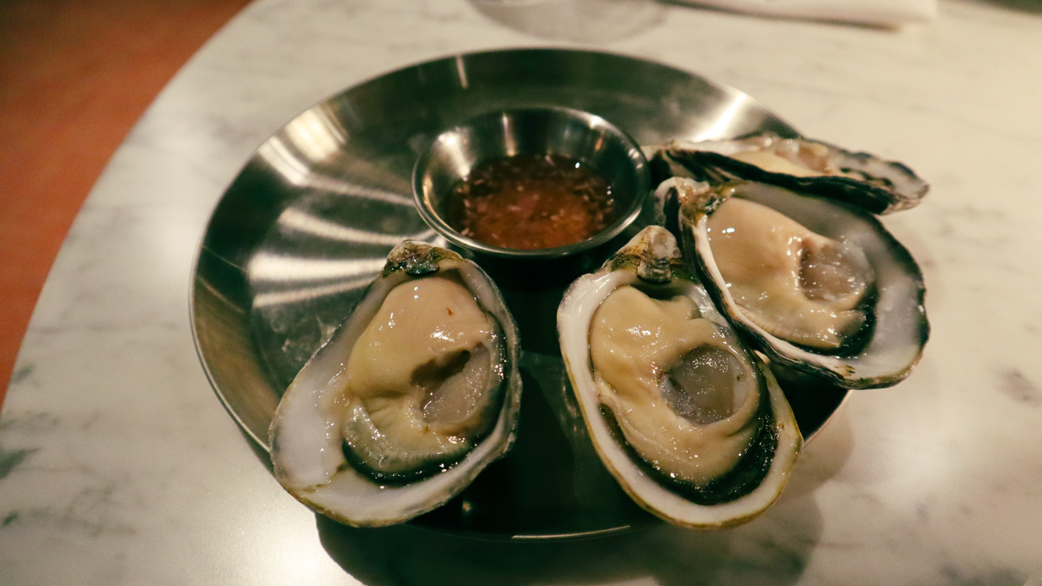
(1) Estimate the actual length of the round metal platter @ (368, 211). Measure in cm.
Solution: 20.5 cm
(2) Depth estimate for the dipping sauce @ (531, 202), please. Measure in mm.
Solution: 216 mm
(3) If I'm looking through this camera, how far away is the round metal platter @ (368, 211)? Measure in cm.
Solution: 21.8 cm
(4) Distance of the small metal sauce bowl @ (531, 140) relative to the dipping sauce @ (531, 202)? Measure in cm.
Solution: 2.4 cm
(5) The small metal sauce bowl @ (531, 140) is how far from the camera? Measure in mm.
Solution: 225 mm
